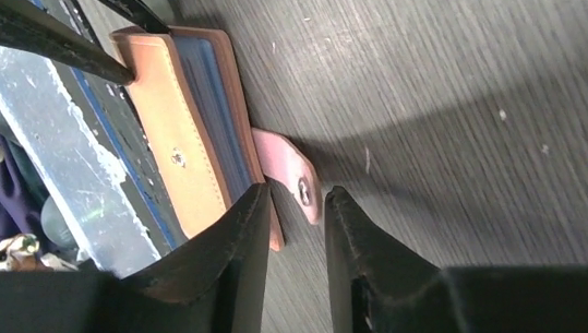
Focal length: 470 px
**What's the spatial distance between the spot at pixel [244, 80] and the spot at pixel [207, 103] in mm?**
17 mm.

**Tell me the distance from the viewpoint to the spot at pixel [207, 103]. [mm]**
175 mm.

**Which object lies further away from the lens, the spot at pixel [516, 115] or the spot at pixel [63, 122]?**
The spot at pixel [63, 122].

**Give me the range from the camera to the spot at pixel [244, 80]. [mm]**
179 mm.

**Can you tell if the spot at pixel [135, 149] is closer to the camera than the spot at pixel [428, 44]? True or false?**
False.

